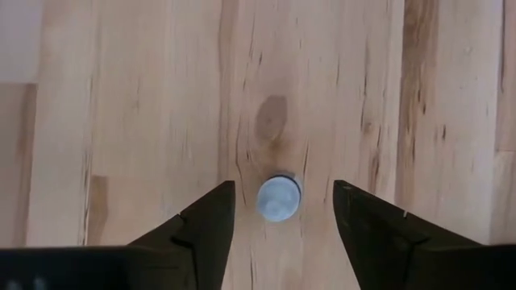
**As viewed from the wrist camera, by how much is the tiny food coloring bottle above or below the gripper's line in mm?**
Approximately 2 millimetres down.

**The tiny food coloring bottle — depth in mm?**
That's 107 millimetres.

